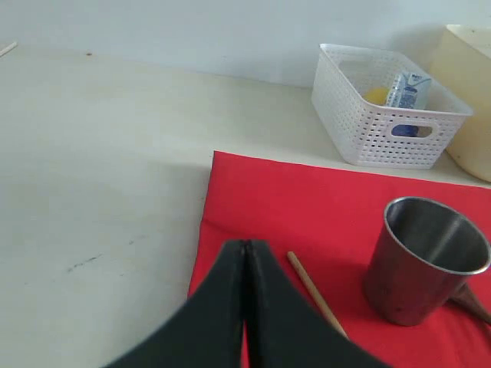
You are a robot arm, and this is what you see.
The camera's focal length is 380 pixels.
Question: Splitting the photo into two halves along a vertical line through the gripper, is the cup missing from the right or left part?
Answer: left

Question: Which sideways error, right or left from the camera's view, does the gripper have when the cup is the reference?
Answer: left

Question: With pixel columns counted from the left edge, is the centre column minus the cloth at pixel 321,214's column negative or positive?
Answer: negative

